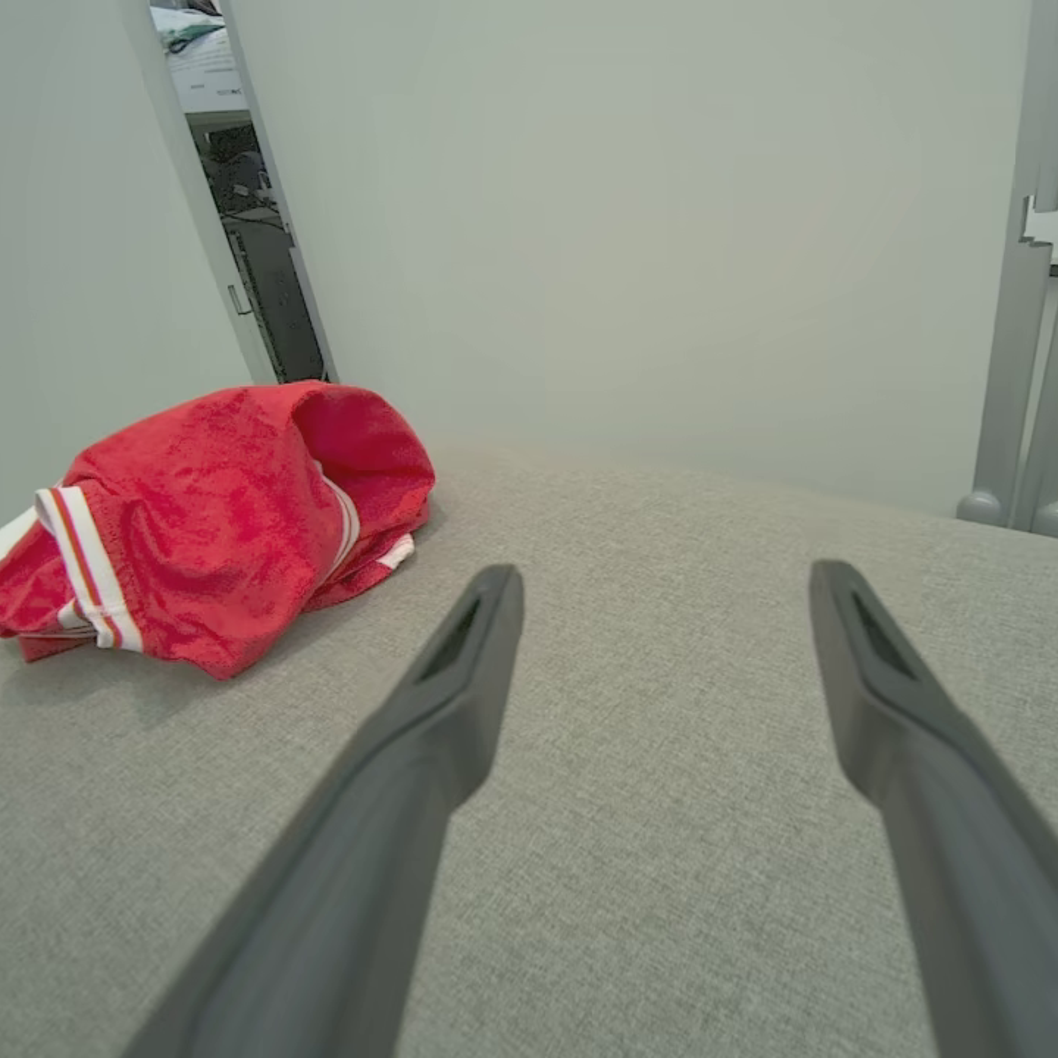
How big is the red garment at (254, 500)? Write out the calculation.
Actual span ≈ 23.2 cm
Endpoints: (24, 650), (394, 410)
Span in the image = √((394 - 24)² + (650 - 410)²) = 441 px
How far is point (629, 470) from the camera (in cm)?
51.6
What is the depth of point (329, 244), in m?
1.013
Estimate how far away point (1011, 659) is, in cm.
29.2
